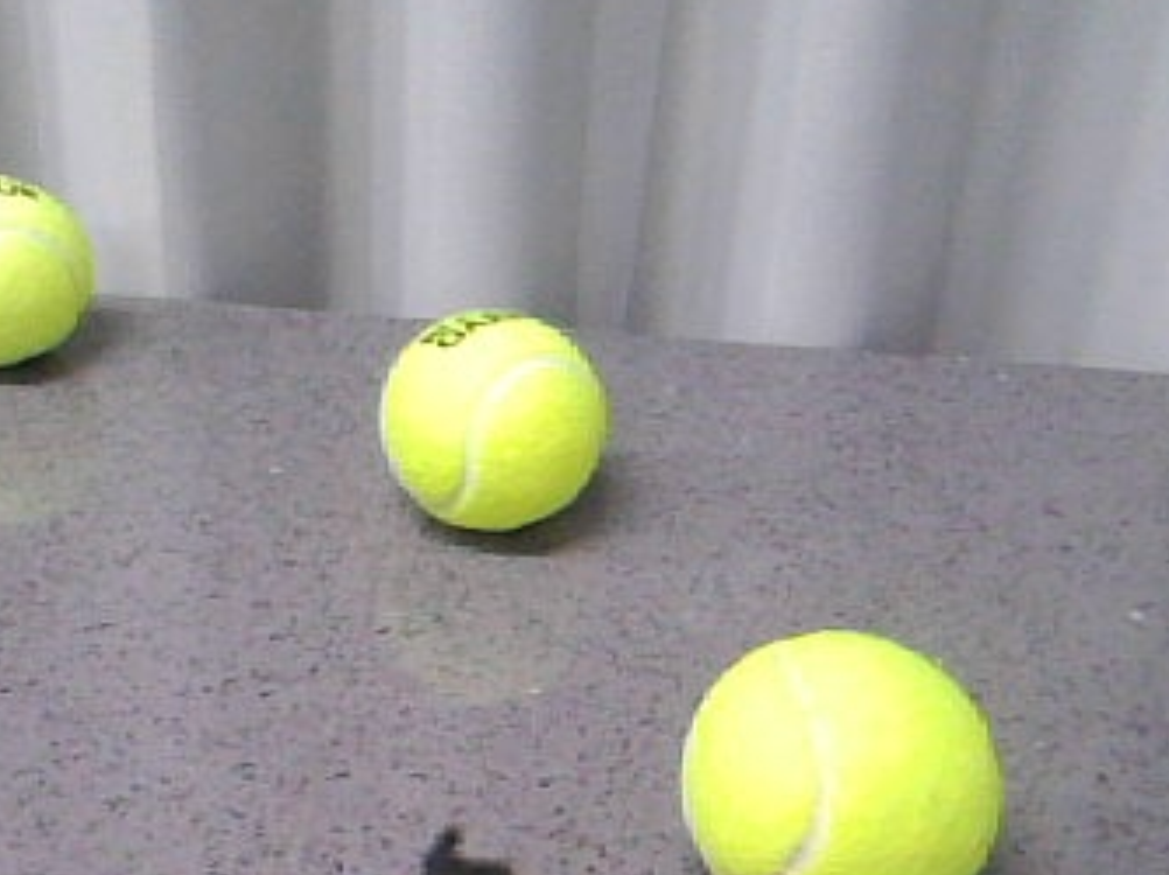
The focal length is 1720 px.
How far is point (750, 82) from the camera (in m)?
0.629
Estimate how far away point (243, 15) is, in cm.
63.8
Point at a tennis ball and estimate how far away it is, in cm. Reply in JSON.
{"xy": [841, 764], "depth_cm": 35.3}
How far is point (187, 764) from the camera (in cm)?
43.1
